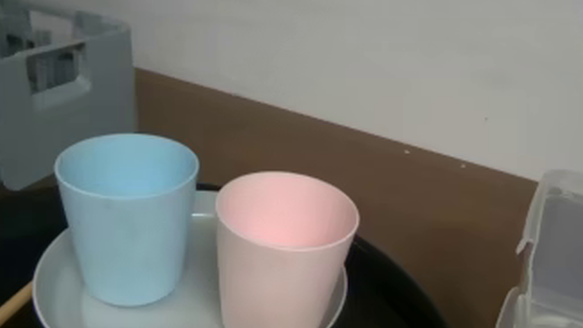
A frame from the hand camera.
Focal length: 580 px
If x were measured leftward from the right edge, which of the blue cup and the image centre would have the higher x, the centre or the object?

The object

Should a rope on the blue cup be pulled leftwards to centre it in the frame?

No

